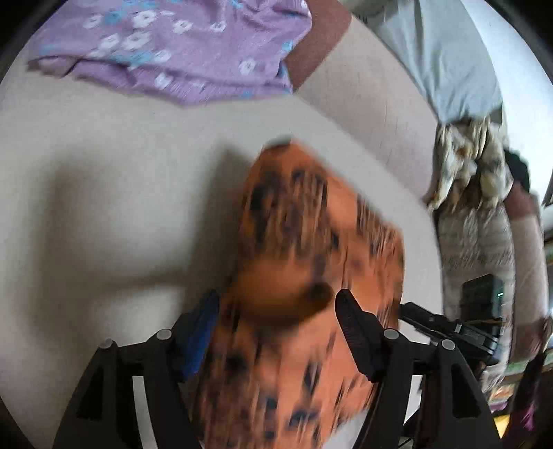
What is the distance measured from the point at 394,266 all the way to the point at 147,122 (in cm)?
28.7

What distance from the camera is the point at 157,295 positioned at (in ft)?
0.431

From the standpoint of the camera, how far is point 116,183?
5.03 inches

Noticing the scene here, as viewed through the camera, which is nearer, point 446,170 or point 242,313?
point 242,313

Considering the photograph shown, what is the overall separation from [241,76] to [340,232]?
0.217 metres

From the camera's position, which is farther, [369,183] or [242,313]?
[369,183]

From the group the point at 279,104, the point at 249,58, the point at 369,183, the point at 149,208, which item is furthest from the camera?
the point at 369,183

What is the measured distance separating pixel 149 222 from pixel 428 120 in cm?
59.3

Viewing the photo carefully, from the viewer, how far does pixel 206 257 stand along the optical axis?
0.163 meters

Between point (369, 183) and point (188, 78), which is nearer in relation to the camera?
point (188, 78)

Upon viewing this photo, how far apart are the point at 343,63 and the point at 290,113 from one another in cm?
14.1

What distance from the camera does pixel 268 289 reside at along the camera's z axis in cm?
11.5

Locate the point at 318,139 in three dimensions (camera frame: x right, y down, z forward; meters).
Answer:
(0.068, -0.152, 0.309)

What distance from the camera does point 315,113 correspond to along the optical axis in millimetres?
325

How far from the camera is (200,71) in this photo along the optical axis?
16.3 centimetres

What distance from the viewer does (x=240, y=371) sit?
0.334ft

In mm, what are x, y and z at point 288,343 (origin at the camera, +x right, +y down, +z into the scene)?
(7, 63, 112)

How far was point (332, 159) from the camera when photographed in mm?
316

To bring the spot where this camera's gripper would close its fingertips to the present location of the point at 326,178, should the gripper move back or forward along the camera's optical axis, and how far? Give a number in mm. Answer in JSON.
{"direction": "forward", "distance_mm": 27}

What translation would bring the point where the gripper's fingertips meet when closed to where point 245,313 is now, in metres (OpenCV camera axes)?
(-0.017, 0.010, -0.017)

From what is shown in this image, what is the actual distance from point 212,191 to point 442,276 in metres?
0.830

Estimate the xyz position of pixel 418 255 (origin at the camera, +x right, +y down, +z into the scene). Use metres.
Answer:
(0.375, 0.054, 0.466)

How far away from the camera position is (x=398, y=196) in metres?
0.475

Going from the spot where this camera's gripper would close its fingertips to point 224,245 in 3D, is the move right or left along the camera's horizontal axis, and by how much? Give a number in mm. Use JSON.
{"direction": "left", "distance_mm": 43}

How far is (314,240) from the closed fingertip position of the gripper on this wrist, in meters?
0.040

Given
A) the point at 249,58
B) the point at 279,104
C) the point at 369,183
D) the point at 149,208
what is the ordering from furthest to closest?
the point at 369,183 → the point at 279,104 → the point at 249,58 → the point at 149,208

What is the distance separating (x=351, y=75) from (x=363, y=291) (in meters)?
0.349
